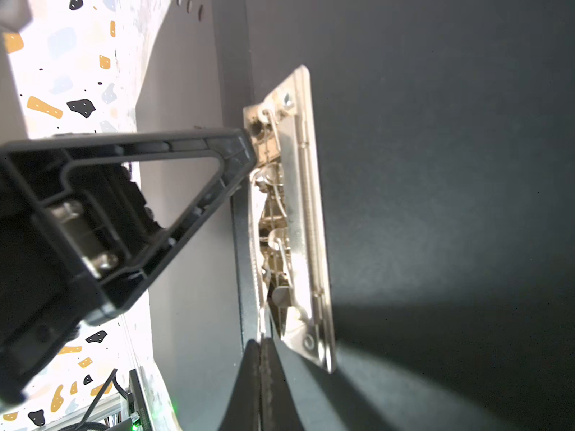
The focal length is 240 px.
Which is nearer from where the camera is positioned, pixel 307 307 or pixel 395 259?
pixel 395 259

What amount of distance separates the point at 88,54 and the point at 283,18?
541 millimetres

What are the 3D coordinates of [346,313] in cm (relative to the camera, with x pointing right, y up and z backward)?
(1.9, -3.0, -8.2)

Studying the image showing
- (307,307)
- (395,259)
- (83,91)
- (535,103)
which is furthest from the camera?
(83,91)

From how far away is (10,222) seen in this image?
6.5 centimetres

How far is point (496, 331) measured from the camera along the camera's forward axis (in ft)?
0.183

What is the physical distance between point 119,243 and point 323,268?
78 mm

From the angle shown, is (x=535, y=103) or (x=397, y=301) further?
(x=397, y=301)

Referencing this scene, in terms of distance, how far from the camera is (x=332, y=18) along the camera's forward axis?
7.4cm

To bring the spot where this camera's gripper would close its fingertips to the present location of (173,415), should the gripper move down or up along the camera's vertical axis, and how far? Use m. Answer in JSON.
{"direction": "down", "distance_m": 0.151}

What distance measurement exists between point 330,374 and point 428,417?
0.030 meters

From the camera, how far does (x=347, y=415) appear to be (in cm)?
8.6

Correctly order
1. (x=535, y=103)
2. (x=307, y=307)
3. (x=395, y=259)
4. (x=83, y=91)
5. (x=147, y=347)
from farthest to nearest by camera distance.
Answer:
1. (x=83, y=91)
2. (x=147, y=347)
3. (x=307, y=307)
4. (x=395, y=259)
5. (x=535, y=103)

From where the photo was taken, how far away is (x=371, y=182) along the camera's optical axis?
0.070 m

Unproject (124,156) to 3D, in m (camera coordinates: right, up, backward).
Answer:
(-0.059, 0.020, -0.082)

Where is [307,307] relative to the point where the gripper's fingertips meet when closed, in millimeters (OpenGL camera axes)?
(19, 18, 5)

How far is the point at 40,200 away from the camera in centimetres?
6.7

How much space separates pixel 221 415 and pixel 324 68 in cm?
19.2

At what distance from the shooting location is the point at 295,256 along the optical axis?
0.092 metres

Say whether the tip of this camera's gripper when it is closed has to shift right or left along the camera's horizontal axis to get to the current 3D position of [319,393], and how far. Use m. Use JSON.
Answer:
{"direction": "right", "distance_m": 0.023}

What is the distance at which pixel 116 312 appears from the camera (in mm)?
84

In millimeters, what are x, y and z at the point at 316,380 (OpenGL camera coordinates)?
(10, -58, -94)

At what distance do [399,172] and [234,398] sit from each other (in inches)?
2.78

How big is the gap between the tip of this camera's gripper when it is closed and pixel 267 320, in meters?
0.015

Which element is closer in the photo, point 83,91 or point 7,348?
point 7,348

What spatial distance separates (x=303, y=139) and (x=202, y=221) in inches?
1.93

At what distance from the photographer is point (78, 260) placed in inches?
2.94
